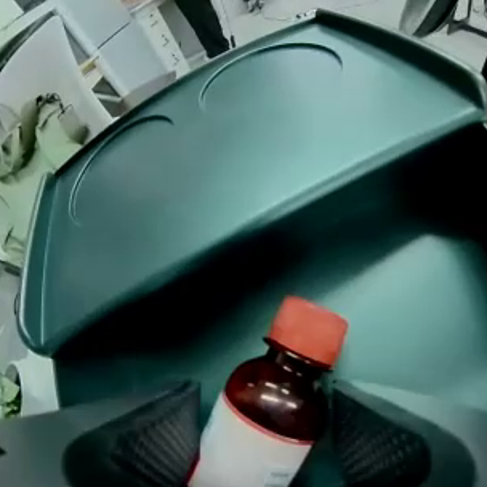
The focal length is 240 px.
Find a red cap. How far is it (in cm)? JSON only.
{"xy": [306, 327], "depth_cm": 9.1}
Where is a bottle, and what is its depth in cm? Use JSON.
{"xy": [252, 436], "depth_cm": 7.3}
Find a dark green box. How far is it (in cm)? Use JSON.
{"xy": [463, 300], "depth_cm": 10.3}
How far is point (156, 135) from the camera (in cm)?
12.5
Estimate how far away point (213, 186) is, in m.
0.096
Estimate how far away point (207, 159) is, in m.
0.103
